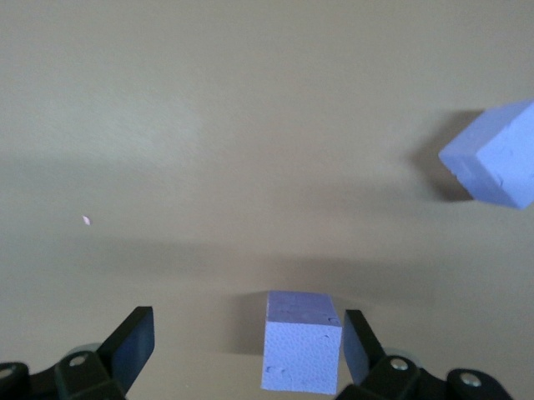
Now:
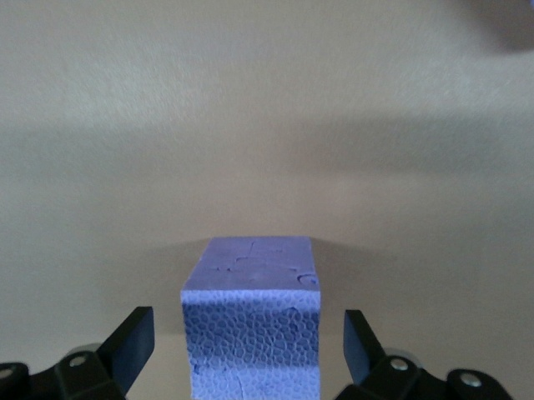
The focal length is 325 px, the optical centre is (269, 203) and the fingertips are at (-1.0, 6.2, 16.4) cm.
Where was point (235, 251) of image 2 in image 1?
[287, 300]
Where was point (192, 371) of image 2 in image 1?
[264, 370]
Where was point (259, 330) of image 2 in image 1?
[307, 347]
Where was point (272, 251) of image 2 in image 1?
[309, 302]
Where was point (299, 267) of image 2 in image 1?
[327, 313]
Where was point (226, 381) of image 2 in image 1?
[283, 377]
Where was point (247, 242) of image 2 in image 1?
[292, 295]
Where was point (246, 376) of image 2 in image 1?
[295, 375]
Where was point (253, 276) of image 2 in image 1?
[303, 316]
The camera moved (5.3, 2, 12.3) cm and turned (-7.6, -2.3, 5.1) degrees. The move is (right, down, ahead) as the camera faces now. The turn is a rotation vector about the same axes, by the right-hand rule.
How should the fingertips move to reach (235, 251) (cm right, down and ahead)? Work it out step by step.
Same point in image 1: (287, 300)
Lens distortion: small
Corrected for the turn = (287, 300) rotated by (7.6, 2.3, -5.1) degrees = (306, 252)
Parallax in x = 306 - 235 = 71 px
Pixels from centre = 306 - 269 = 37 px
Depth = (focal length * move right - pixels from centre * move ahead) / parallax = (325 * 5.3 - 37 * 12.3) / 71 = (1722.5 - 455.1) / 71 = 1267.4 / 71 = 17.9 cm
Right of the camera = (x - centre x) * depth / focal length = (235 - 269) * 17.9 / 325 = -1.9 cm
Down from the camera = (y - centre y) * depth / focal length = (251 - 203) * 17.9 / 325 = 2.6 cm
Offset = (right, down, depth) - fingertips = (-1.9, 2.6, 17.9) - (-1.0, 6.2, 16.4) = (-0.9, -3.6, 1.5) cm
Is that point where the fingertips would close? no
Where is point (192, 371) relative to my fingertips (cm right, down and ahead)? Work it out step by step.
Same point in image 1: (264, 370)
Lens distortion: small
Corrected for the turn = (264, 370) rotated by (7.6, 2.3, -5.1) degrees = (289, 318)
Parallax in x = 289 - 192 = 97 px
Pixels from centre = 289 - 269 = 20 px
Depth = (focal length * move right - pixels from centre * move ahead) / parallax = (325 * 5.3 - 20 * 12.3) / 97 = (1722.5 - 246) / 97 = 1476.5 / 97 = 15.2 cm
Right of the camera = (x - centre x) * depth / focal length = (192 - 269) * 15.2 / 325 = -3.6 cm
Down from the camera = (y - centre y) * depth / focal length = (371 - 203) * 15.2 / 325 = 7.9 cm
Offset = (right, down, depth) - fingertips = (-3.6, 7.9, 15.2) - (-1.0, 6.2, 16.4) = (-2.6, 1.7, -1.2) cm
Is that point where the fingertips would close? maybe
